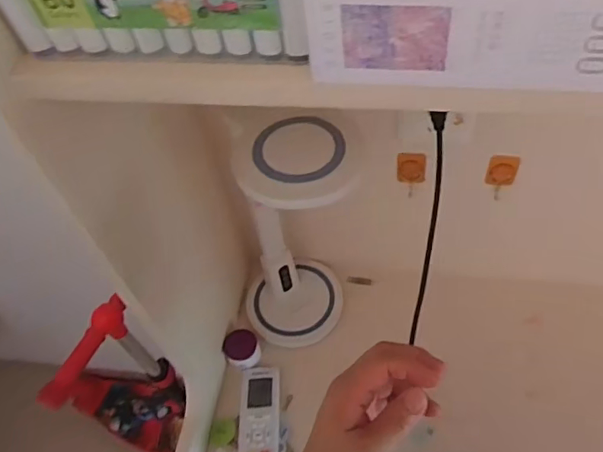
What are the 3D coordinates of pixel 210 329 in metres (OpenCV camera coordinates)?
(-0.120, 0.138, 0.723)

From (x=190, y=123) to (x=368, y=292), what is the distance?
380mm

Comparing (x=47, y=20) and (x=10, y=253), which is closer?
(x=47, y=20)

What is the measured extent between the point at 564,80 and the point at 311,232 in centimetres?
55.4

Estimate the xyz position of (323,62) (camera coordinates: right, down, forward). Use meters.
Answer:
(0.012, -0.088, 0.291)

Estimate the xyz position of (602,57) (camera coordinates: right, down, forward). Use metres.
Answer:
(0.150, -0.084, 0.258)

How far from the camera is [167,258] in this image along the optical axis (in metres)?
0.578

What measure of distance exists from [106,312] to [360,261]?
0.383 meters

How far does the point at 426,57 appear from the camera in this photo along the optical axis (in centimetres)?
27.7

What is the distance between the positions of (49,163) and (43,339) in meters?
1.465

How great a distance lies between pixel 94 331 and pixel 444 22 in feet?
2.329

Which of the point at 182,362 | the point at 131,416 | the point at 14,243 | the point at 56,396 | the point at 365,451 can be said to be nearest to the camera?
the point at 365,451

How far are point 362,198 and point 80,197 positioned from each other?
44.9 centimetres

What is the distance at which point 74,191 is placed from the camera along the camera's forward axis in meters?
0.413

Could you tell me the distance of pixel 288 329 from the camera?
78.3cm

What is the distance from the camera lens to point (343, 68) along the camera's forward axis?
0.957 ft

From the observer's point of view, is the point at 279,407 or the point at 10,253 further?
the point at 10,253

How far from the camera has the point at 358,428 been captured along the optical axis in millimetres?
372

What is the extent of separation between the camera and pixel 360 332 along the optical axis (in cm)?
78.3

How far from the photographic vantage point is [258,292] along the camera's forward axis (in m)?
0.818

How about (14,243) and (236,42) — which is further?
(14,243)

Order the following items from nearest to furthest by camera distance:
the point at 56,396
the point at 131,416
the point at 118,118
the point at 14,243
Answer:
the point at 118,118
the point at 56,396
the point at 14,243
the point at 131,416

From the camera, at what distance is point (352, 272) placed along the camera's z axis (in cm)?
82.5
